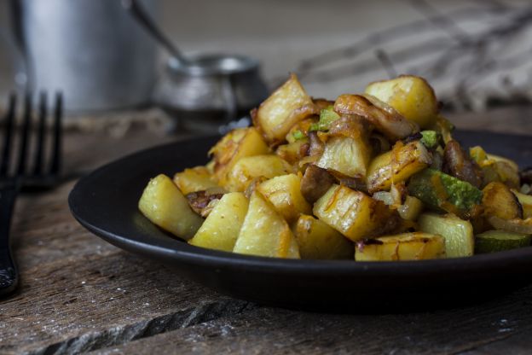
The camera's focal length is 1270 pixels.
Physically, out of the metal pot at [211, 90] and the fried potato cube at [402, 247], the larger is the metal pot.
The real-world width of the fork tine at [40, 135] is close to 0.3 centimetres.
By my estimate, the fried potato cube at [402, 247] is 40.6 centimetres from the camera.
The metal pot at [211, 90] sits 71.4 centimetres from the camera.
The depth of the fork tine at [40, 135] is 62.7 centimetres.
